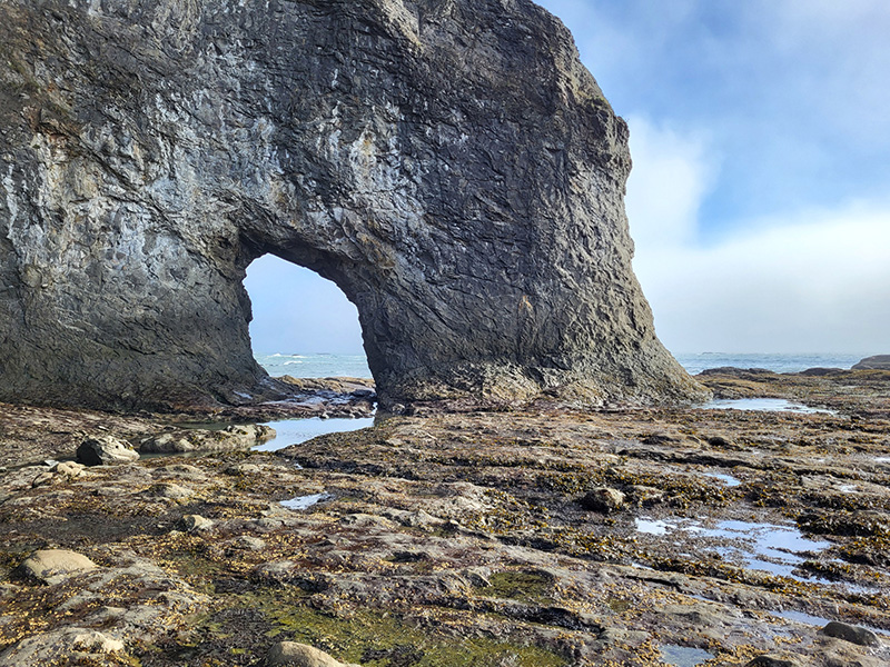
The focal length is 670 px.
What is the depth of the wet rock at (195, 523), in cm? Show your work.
Endpoints: (181, 522), (213, 522)
True size ≈ 29.9 cm
Size in pixels = 213 - 181 = 32 px
Distance = focal length × true size / size in pixels = 670 × 29.9 / 32 = 626.0 cm
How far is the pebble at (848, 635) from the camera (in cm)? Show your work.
Endpoints: (824, 625), (881, 642)
True size ≈ 33.0 cm
Size in pixels = √((881 - 824)² + (642 - 625)²) = 59 px
Distance = focal length × true size / size in pixels = 670 × 33.0 / 59 = 374.7 cm
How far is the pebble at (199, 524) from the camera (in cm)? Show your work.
Endpoints: (183, 525), (213, 522)
True size ≈ 28.2 cm
Size in pixels = √((213 - 183)² + (525 - 522)²) = 30 px
Distance = focal length × true size / size in pixels = 670 × 28.2 / 30 = 629.8 cm
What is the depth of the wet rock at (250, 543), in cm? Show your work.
Endpoints: (233, 540), (266, 546)
True size ≈ 27.5 cm
Size in pixels = √((266 - 233)² + (546 - 540)²) = 34 px
Distance = focal length × true size / size in pixels = 670 × 27.5 / 34 = 541.9 cm
